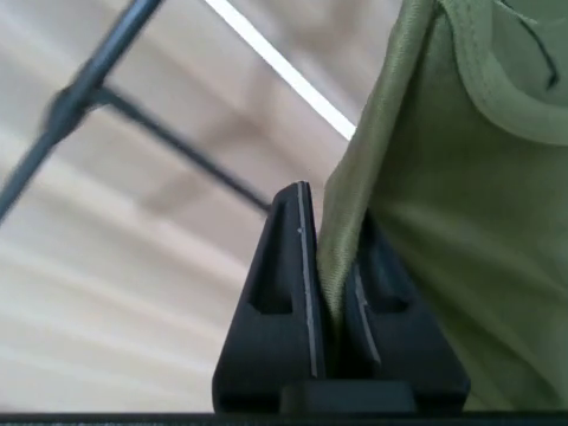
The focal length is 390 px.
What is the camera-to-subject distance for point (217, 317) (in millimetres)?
1000

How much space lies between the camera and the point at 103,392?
41.32 inches

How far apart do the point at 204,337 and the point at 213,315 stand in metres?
0.091

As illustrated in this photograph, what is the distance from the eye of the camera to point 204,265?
34.75 inches

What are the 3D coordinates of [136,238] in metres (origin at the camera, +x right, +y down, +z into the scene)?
(-0.307, 0.053, 0.799)

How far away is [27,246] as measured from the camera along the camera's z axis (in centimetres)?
75.4

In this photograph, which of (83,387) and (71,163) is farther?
(83,387)

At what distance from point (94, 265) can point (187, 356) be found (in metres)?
0.398

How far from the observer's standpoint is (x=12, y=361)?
0.909 m

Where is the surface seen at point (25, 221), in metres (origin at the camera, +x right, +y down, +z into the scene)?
(-0.487, 0.017, 0.719)

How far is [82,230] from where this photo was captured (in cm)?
75.9

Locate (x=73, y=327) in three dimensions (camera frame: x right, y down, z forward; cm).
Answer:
(-49.3, 26.8, 89.6)

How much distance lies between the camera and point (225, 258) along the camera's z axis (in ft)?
2.908

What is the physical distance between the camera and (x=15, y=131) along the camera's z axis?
2.035 ft

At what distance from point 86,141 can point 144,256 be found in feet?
0.914

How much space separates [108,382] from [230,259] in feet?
1.701

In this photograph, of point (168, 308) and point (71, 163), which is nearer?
point (71, 163)

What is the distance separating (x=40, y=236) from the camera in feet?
2.452

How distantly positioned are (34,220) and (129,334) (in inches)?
14.95

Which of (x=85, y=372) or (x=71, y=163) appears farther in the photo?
(x=85, y=372)

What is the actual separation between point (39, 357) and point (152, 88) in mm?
735
